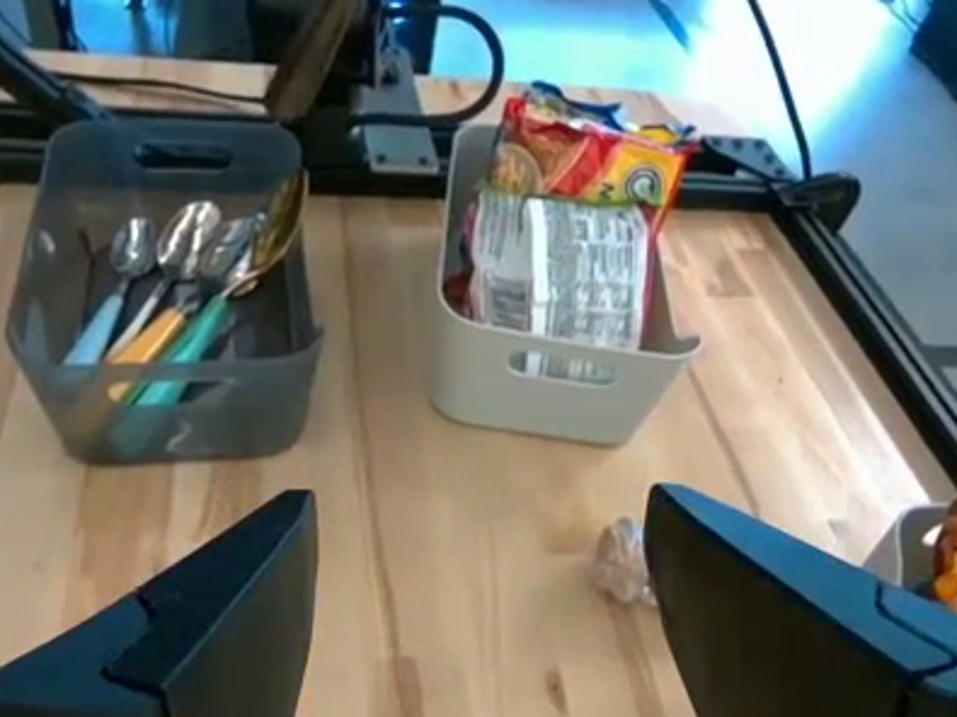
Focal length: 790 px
Prompt: In the eye-in-hand camera, how far vertically is the dark grey utensil bin at (124,170) from the gripper's approach line?
Response: 0.017 m up.

Prompt: What is the projected distance from the fingertips to the light grey bin at (495,398) along the approach direction?
Response: 0.301 m.

Prompt: In which direction and by how much should the end effector translate sideways to align with the dark grey utensil bin at (124,170)?
Response: 0.193 m left.

